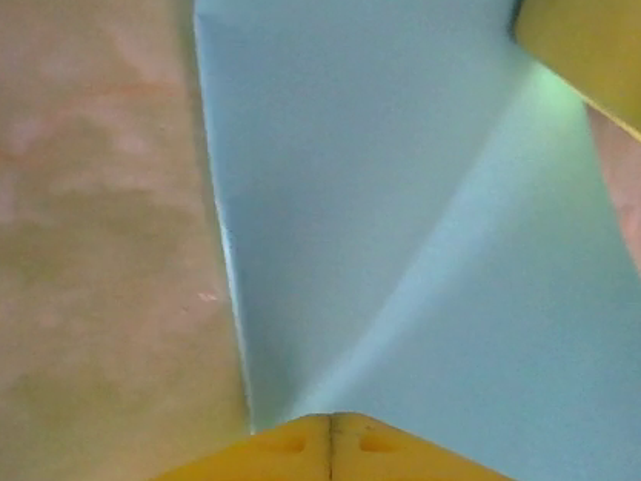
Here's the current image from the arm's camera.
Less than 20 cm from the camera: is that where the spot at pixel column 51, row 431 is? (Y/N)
Y
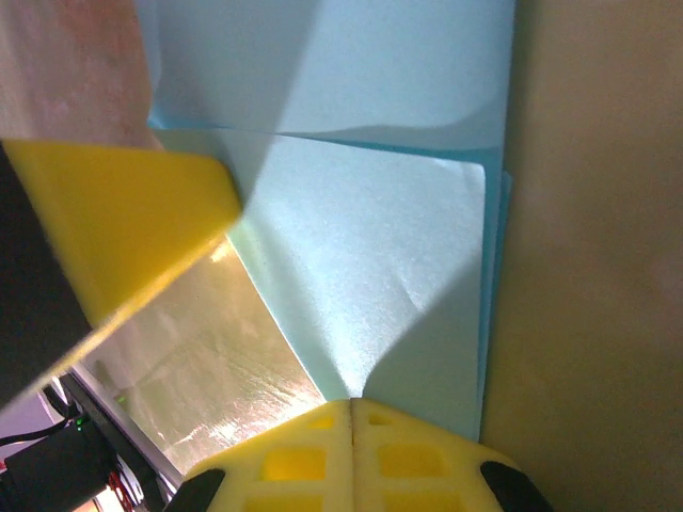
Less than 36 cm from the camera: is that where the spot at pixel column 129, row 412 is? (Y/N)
Y
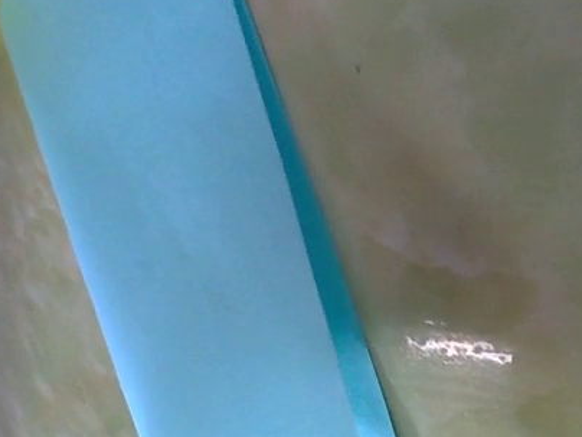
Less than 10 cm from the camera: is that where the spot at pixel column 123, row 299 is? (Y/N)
N
